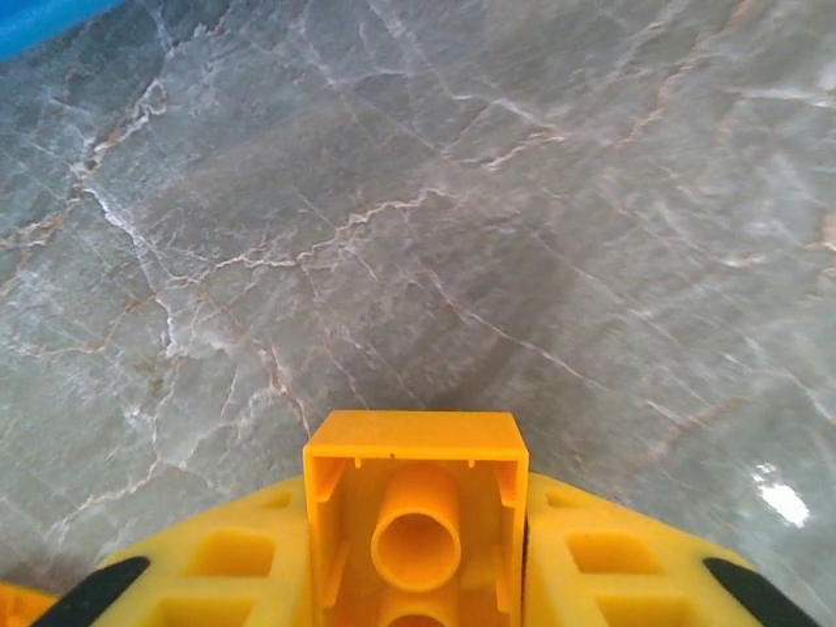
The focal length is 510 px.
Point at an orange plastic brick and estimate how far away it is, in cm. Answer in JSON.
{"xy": [416, 493], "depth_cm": 7.7}
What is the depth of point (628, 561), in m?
0.070
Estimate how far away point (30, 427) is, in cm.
11.2
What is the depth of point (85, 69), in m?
0.105
